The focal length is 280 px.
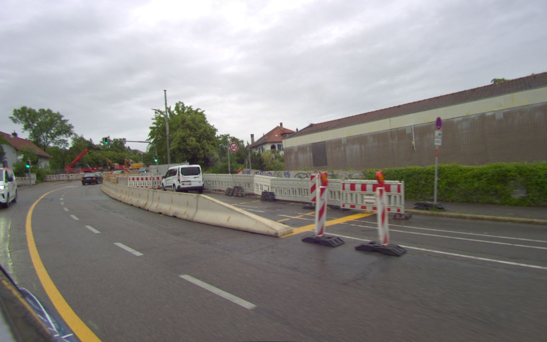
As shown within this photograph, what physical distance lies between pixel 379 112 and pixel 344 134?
537cm

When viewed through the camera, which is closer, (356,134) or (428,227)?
(428,227)

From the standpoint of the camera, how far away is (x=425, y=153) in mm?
19329

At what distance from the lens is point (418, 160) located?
19.6 metres

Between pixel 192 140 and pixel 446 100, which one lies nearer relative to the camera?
pixel 446 100

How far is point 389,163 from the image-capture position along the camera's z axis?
2099 cm

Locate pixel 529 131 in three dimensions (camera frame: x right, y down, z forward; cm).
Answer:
(1446, -208, 1578)

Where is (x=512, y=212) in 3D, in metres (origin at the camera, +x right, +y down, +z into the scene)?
(6.81, 1.16, 7.94)

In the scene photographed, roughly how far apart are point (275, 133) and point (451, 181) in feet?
194

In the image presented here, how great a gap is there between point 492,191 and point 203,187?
1459 cm

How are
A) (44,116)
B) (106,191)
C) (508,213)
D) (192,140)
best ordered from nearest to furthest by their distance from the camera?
(508,213) < (106,191) < (192,140) < (44,116)

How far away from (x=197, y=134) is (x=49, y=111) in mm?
62081

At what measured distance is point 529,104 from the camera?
1571 centimetres

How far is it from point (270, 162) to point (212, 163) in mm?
20514

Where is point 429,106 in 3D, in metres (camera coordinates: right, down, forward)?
(11.85, -4.60, 21.03)

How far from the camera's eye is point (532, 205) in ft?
29.0

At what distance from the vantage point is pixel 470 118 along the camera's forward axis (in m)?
17.5

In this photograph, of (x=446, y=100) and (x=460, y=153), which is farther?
(x=446, y=100)

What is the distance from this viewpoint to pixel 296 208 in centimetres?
1137

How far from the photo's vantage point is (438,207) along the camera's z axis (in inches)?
344

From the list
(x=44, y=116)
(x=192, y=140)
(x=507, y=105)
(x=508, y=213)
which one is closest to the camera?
(x=508, y=213)

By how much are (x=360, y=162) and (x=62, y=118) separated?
7969 cm

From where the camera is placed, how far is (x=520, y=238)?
30.0ft
